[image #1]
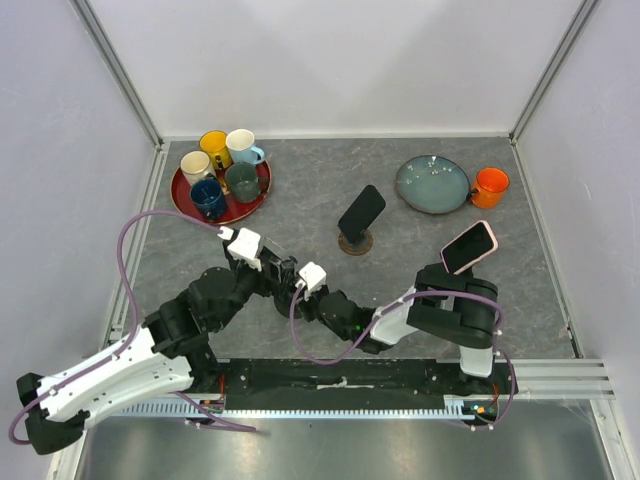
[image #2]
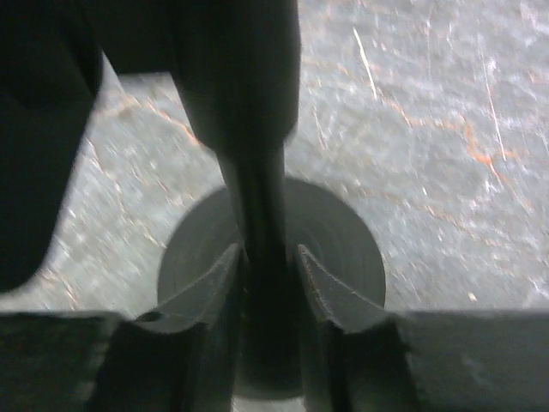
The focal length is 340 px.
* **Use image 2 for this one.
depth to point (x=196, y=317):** 7.5 cm
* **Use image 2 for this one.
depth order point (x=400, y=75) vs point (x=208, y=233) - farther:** point (x=400, y=75)
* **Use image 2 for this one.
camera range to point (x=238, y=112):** 7.0 cm
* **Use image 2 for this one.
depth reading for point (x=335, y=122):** 22.1 cm
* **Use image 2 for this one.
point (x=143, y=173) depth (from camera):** 21.2 cm
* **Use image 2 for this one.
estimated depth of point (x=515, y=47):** 24.3 cm
